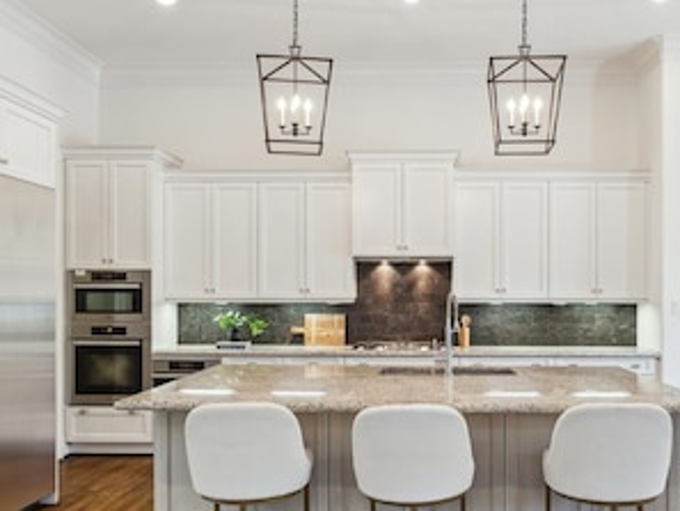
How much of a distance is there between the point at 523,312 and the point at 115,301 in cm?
367

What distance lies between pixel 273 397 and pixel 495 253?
3.30m

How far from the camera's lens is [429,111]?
21.2 ft

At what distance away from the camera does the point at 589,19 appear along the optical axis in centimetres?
522

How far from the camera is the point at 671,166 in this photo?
5511 millimetres

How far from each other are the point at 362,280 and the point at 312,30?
2210 mm

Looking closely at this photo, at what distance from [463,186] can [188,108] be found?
278cm

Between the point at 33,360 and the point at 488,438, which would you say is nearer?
the point at 488,438

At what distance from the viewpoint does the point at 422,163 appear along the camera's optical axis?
597 cm

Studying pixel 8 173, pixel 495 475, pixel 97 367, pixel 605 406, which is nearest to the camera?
pixel 605 406

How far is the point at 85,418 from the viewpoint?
5.95m

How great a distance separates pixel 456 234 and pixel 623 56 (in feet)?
7.30

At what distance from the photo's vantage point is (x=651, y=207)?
5729 mm

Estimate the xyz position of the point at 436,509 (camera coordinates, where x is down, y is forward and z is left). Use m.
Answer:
(1.33, 3.35, -0.51)

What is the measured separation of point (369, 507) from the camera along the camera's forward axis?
341cm

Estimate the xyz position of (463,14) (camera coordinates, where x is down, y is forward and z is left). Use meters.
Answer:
(-1.84, 5.23, -0.98)

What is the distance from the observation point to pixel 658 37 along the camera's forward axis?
5.51m

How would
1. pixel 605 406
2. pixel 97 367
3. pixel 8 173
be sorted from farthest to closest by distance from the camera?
1. pixel 97 367
2. pixel 8 173
3. pixel 605 406

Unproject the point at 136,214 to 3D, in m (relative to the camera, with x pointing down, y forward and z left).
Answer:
(-0.33, 6.00, 1.73)

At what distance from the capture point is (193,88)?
6761 millimetres

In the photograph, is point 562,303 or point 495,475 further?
point 562,303

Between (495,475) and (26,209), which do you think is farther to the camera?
(26,209)

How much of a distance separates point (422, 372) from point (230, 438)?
1512mm
